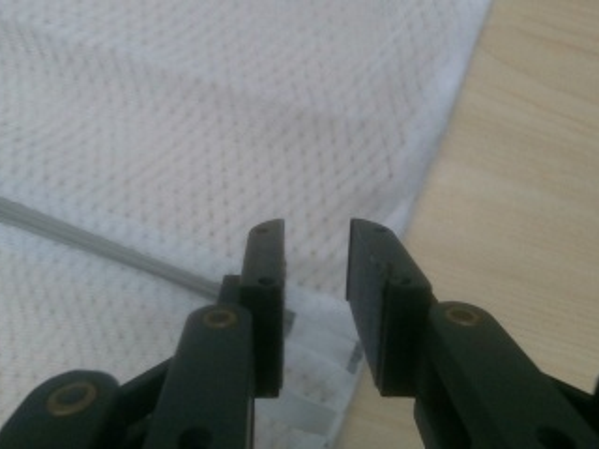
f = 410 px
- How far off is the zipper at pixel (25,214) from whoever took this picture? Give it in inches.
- 6.3in
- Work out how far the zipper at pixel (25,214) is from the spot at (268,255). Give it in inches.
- 5.0in
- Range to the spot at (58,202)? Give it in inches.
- 6.3in
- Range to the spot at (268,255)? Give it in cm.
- 9.1cm
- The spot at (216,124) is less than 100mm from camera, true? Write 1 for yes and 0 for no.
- 0
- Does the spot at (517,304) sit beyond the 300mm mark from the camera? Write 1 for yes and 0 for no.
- 0
